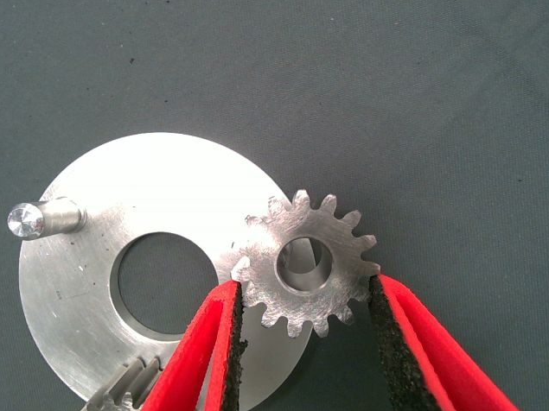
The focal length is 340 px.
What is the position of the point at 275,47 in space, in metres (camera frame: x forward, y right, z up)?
(0.145, 0.000, 0.069)

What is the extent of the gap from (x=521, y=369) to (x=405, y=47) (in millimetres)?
154

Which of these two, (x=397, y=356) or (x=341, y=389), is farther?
(x=341, y=389)

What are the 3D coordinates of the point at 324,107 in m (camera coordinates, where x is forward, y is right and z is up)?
(0.146, 0.022, 0.043)

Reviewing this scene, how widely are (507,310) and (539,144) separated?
0.245 feet

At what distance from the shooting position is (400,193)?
0.146 m

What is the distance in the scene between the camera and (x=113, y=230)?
14.7 centimetres

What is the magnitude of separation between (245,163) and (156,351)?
0.094 metres

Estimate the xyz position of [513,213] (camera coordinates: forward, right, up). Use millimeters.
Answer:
(145, 105, -4)

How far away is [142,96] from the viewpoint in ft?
0.489

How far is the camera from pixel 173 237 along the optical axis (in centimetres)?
15.1

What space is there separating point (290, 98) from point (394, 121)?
0.153 feet

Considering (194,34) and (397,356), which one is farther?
(194,34)

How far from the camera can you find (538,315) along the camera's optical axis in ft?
0.482

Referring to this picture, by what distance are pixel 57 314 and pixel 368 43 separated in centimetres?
18.4

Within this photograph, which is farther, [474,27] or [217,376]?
[474,27]

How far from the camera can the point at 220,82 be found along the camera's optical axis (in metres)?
0.147

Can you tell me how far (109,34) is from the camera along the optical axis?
0.148 m

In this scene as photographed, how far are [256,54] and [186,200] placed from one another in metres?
0.071

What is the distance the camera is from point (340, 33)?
144 mm

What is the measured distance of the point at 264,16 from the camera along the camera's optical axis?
14.5 centimetres
